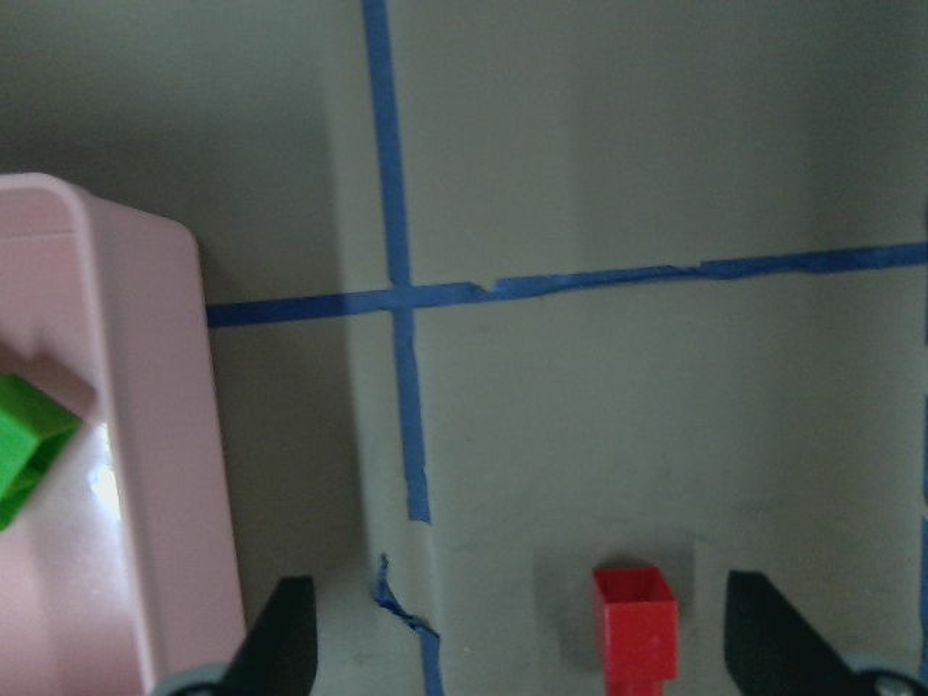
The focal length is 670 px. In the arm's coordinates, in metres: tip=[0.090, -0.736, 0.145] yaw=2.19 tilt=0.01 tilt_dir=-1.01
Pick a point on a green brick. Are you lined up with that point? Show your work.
Green brick: pixel (36, 427)
Spot straight below the gripper: (496, 446)
Gap right in the image ≈ -0.188 m
Gap up in the image ≈ 0.019 m
Image right, in the arm's axes = (cos(yaw), sin(yaw)) = (cos(2.19), sin(2.19)) = (-0.580, 0.814)
Image up, in the arm's axes = (-sin(yaw), cos(yaw)) = (-0.814, -0.580)
Move = gap right · image right + gap up · image up = -0.188 · (-0.580, 0.814) + 0.019 · (-0.814, -0.580) = (0.094, -0.164) m
Goal = tip + move = (0.090, -0.736) + (0.094, -0.164) = (0.184, -0.900) m
Length of the move = √(0.094² + (-0.164)²) = 0.189 m
Lined up (within 0.02 m)? 0.189 ≥ 0.02, so no
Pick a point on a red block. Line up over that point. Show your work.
Red block: pixel (635, 602)
Spot straight below the gripper: (496, 446)
Gap right in the image ≈ 0.058 m
Gap up in the image ≈ -0.065 m
Image right, in the arm's axes = (cos(yaw), sin(yaw)) = (cos(2.19), sin(2.19)) = (-0.580, 0.814)
Image up, in the arm's axes = (-sin(yaw), cos(yaw)) = (-0.814, -0.580)
Move = gap right · image right + gap up · image up = 0.058 · (-0.580, 0.814) + (-0.065) · (-0.814, -0.580) = (0.019, 0.085) m
Goal = tip + move = (0.090, -0.736) + (0.019, 0.085) = (0.109, -0.651) m
Length of the move = √(0.019² + 0.085²) = 0.087 m
Lined up already (within 0.02 m)? 0.087 ≥ 0.02, so no
